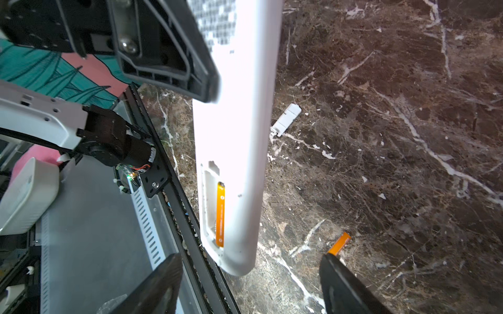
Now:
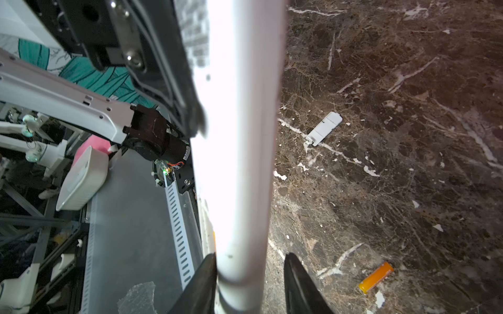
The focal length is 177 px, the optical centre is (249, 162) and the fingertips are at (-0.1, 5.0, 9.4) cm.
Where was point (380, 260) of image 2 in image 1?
[340, 231]
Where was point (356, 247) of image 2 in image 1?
[320, 224]
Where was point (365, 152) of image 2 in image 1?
[322, 138]
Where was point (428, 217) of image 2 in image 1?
[374, 188]
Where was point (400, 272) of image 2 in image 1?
[356, 238]
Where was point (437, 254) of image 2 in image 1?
[382, 218]
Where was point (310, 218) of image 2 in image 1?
[280, 204]
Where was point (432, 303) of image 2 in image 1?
[381, 259]
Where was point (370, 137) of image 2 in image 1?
[325, 124]
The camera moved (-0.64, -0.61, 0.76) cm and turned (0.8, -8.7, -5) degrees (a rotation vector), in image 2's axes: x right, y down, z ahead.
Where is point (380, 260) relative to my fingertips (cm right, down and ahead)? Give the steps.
In image 1: (340, 231)
Lens distortion: small
With the camera's turn undone = (340, 231) rotated by (-0.8, 8.7, 5) degrees = (370, 250)
Disparity in x = 370 - 380 = -10 px
Pixels from centre = 370 - 249 = 121 px
Depth = (focal length × move right - pixels from centre × move ahead) / disparity = (177 × (-0.64) - 121 × 0.76) / (-10) = (-113.28 - 91.96) / (-10) = -205.24 / (-10) = 20.5 cm
Right of the camera ≈ 15.3 cm
Down from the camera ≈ 10.7 cm
Offset = (right, down, depth) - fingertips = (15.3, 10.7, 20.5) - (-0.1, 5.0, 9.4) = (15.4, 5.7, 11.1) cm
Between the fingers? no
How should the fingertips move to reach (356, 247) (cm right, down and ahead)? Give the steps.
In image 1: (320, 224)
Lens distortion: small
With the camera's turn undone = (320, 224) rotated by (-0.8, 8.7, 5) degrees = (347, 239)
Disparity in x = 347 - 356 = -9 px, too small to triangulate
Depth by eye ≈ 22.6 cm
Right of the camera ≈ 13.8 cm
Down from the camera ≈ 10.2 cm
Offset = (right, down, depth) - fingertips = (13.8, 10.2, 22.6) - (-0.1, 5.0, 9.4) = (13.9, 5.2, 13.2) cm
Between the fingers? no
